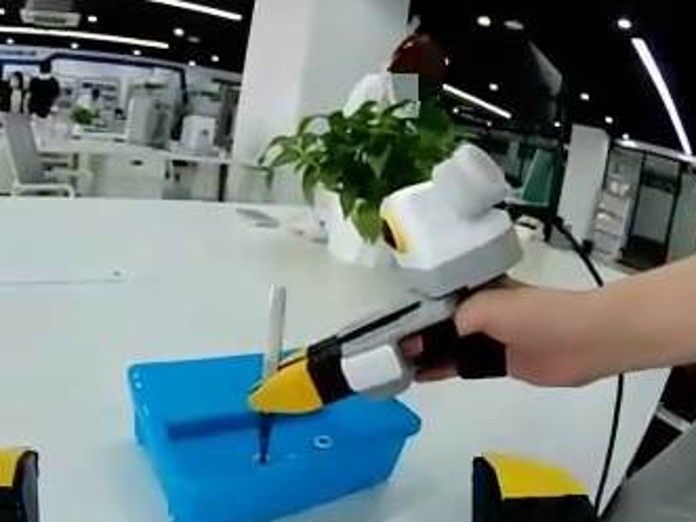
Operator: Depth check: which is nearer the camera, the surface at (446, 430) or the surface at (59, 217)?
Robot: surface at (446, 430)
Operator: Which is more close to camera, the surface at (173, 470) or the surface at (261, 91)?
Robot: surface at (173, 470)
Operator: camera to the surface at (162, 280) distance pls
I need it in m. A rough figure will do.
Robot: 0.57
